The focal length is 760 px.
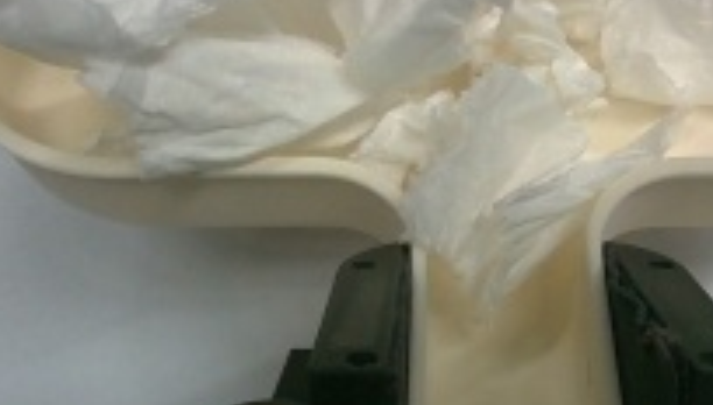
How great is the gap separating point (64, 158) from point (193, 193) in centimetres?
1.7

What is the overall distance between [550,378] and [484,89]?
0.132 feet

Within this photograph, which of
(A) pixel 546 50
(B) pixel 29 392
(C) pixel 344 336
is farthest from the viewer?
(B) pixel 29 392

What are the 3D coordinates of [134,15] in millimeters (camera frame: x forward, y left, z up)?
(103, 28, 24)

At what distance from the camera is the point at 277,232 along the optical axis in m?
0.184

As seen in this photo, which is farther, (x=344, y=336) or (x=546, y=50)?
(x=546, y=50)

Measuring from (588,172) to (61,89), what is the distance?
89mm

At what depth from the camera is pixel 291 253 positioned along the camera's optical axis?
0.180 meters

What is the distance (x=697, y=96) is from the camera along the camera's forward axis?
115 millimetres

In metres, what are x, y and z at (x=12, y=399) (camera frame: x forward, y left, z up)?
(0.166, 0.073, -0.043)

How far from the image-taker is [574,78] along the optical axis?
11.5 cm

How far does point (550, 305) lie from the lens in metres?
0.096

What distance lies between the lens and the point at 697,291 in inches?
3.18

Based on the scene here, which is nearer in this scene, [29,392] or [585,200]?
[585,200]

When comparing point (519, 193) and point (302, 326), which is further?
point (302, 326)

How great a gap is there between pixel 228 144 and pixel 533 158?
0.132ft

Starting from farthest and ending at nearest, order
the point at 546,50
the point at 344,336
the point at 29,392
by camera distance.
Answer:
the point at 29,392, the point at 546,50, the point at 344,336

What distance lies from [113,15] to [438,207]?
4.8cm

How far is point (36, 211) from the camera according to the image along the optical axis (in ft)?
0.636

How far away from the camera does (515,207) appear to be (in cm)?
9.8

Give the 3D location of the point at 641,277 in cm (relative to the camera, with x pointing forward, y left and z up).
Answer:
(8.4, -3.3, -0.9)

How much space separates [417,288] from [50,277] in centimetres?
11.9

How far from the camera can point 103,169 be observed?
10.4 centimetres
